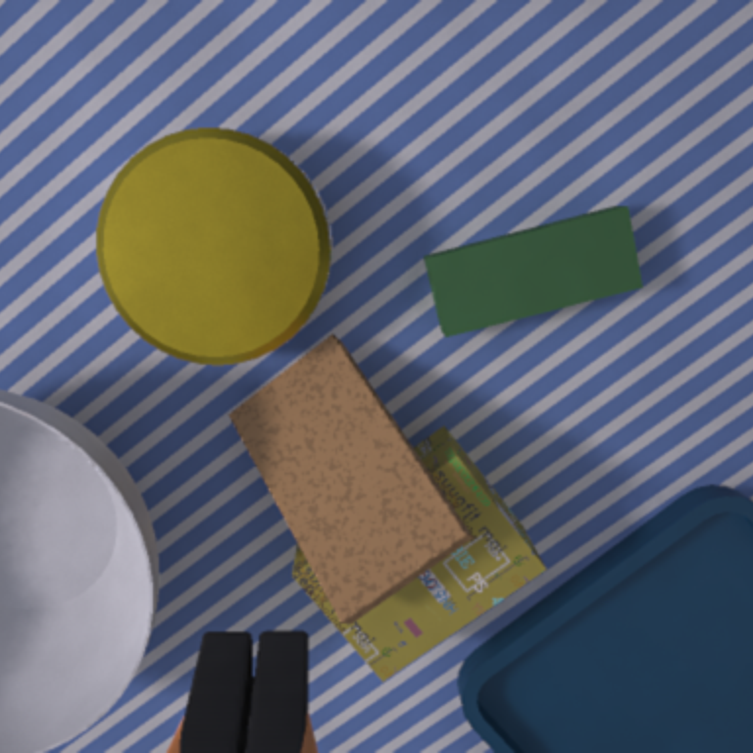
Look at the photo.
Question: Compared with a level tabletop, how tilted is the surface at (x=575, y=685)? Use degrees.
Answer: 0 degrees.

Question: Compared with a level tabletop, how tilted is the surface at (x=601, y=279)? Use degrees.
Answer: 0 degrees.

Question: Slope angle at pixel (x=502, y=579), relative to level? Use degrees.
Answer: 0 degrees.

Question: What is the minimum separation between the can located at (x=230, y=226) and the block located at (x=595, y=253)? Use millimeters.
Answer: 36 millimeters.

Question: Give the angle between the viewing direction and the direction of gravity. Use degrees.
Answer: 12 degrees.

